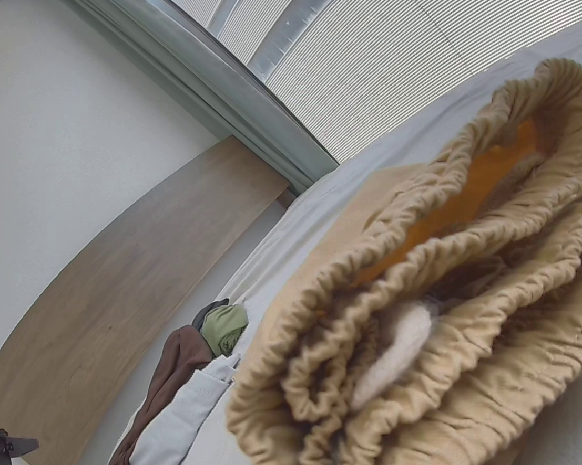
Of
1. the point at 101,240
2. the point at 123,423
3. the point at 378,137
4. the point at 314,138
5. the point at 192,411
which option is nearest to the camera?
the point at 192,411

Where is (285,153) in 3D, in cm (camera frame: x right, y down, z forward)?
(-3.0, -36.8, 129.1)

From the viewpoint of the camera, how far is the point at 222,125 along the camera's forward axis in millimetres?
1346

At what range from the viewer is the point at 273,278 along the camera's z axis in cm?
52.7

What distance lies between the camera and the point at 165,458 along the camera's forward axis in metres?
0.271

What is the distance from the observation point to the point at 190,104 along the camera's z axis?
136.2cm

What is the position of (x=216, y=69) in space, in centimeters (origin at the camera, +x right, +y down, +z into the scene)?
(-34.4, -72.4, 115.9)

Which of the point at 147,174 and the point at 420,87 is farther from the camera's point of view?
the point at 147,174

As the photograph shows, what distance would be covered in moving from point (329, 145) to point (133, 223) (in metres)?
0.890

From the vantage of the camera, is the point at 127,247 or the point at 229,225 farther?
the point at 229,225

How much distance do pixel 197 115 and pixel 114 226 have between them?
73.5 centimetres

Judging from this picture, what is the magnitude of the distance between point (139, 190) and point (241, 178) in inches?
17.63

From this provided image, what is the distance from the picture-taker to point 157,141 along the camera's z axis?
1243 millimetres

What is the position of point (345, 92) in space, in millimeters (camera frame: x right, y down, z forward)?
(205, -593, 1092)

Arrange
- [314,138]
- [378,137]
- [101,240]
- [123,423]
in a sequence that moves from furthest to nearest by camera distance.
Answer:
1. [314,138]
2. [378,137]
3. [101,240]
4. [123,423]

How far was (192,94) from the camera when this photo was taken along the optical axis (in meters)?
1.304

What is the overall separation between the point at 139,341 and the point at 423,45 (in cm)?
139.1

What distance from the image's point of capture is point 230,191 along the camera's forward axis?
1.240 metres

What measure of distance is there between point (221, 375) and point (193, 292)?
0.714 metres

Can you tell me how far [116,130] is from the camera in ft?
3.795

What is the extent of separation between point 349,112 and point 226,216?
0.678 metres

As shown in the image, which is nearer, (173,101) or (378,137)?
(378,137)

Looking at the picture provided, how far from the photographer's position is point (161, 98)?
1349 millimetres
